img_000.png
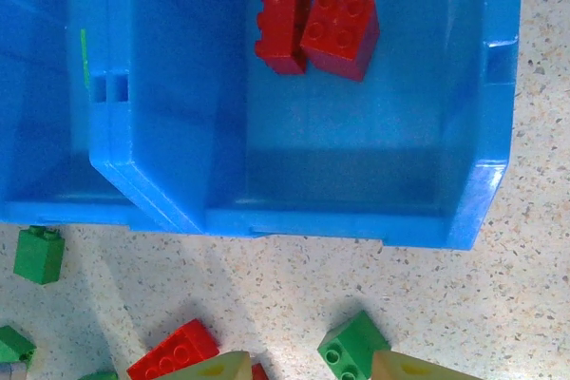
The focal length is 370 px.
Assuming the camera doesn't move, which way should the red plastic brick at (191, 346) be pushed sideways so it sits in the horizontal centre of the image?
Right.
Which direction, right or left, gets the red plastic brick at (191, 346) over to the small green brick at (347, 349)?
Right.
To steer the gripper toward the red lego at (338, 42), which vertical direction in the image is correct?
Up.
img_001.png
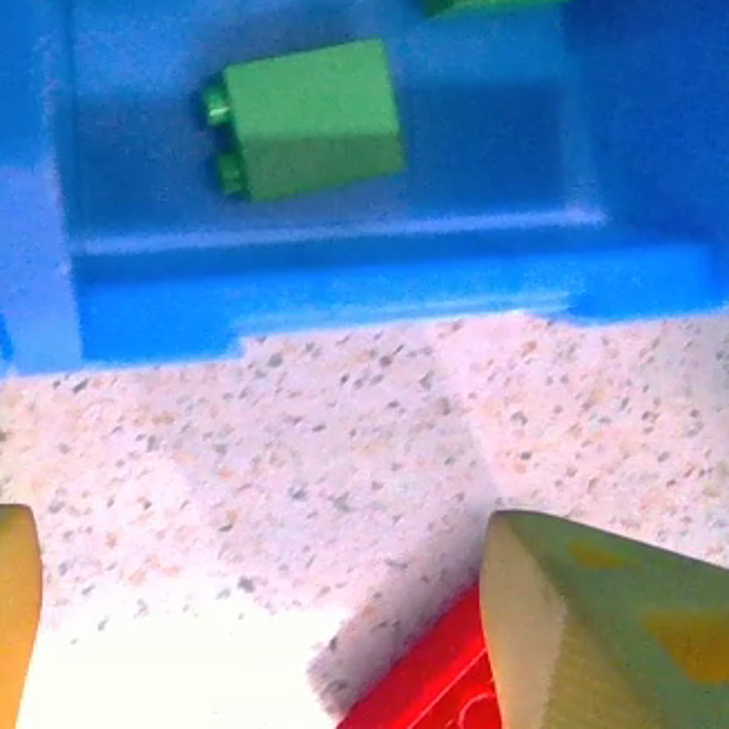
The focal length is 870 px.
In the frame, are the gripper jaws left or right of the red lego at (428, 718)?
Left.
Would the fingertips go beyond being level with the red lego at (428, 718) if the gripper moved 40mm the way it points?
No.
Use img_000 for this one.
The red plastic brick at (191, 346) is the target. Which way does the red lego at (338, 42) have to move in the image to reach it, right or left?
Left.
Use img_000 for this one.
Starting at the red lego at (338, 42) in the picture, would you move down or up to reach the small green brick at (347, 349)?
Down.
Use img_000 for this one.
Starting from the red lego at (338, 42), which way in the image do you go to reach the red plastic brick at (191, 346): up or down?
Down.
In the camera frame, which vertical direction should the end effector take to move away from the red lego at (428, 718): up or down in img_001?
Up.
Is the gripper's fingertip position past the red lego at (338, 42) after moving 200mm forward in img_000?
Yes.
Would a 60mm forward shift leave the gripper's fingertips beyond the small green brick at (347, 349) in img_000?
No.
